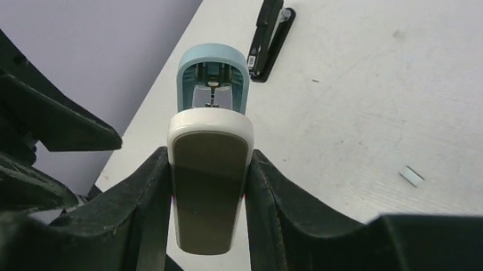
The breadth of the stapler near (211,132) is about 0.03 metres.
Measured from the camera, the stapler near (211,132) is 0.11 metres away.
